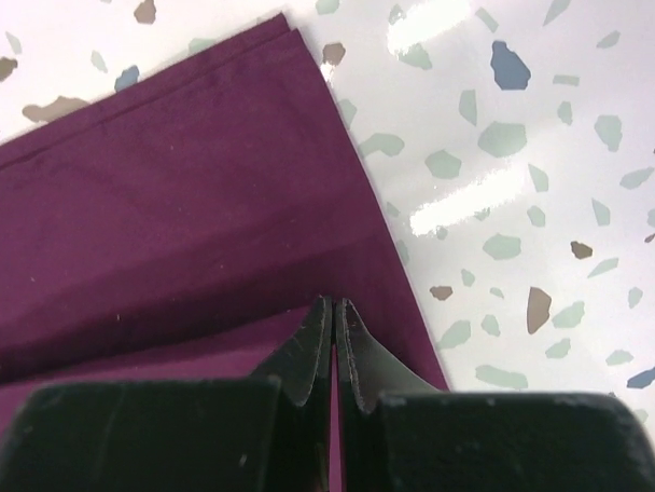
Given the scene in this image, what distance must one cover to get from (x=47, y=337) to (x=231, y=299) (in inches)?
4.14

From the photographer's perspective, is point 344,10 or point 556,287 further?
point 556,287

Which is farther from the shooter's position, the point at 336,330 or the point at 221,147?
the point at 221,147

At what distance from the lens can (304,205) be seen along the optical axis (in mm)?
192

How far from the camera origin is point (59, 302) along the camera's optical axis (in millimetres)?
218

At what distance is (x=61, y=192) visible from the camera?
0.20m

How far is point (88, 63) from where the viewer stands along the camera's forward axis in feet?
0.57

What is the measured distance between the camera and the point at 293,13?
0.533 feet

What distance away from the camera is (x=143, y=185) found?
7.54 inches

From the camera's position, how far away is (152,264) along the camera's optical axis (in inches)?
8.16

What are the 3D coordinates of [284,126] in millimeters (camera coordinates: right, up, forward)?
(-18, 50, 179)

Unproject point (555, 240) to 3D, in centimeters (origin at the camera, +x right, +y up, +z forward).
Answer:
(10.7, 0.3, 19.4)

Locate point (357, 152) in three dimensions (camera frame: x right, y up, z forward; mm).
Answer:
(13, 40, 183)

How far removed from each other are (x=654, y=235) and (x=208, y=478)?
0.23 meters

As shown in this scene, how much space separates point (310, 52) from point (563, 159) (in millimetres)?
116

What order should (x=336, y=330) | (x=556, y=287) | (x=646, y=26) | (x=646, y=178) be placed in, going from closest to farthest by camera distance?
(x=336, y=330) → (x=646, y=26) → (x=646, y=178) → (x=556, y=287)

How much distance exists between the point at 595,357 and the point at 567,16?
16.7 centimetres

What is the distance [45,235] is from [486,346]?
0.23 metres

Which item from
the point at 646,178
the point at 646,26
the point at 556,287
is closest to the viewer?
the point at 646,26

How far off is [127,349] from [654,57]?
273 mm

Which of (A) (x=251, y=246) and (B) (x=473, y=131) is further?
(A) (x=251, y=246)

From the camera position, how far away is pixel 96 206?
0.645 feet

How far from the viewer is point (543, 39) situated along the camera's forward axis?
0.531ft
